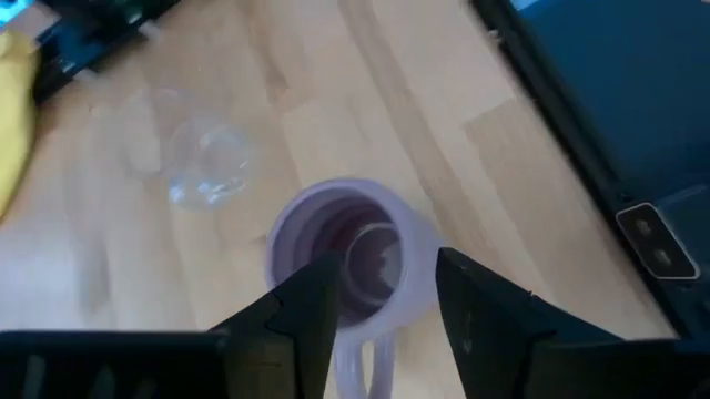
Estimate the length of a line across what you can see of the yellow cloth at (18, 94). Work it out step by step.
Real size ~ 19.6 cm
Edge pixels: (18, 33), (18, 183)
Size in the image = 183 - 33 = 150 px
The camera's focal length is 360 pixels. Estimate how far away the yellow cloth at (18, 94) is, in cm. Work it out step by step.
Distance from the camera = focal length * real size / size in the image = 360 * 19.6 / 150 = 47.0 cm
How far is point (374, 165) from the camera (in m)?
0.286
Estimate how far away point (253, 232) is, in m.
0.315
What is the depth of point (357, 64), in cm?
31.1
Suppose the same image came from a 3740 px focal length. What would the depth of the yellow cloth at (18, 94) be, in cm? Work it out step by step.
Distance from the camera = focal length * real size / size in the image = 3740 * 19.6 / 150 = 488.7 cm
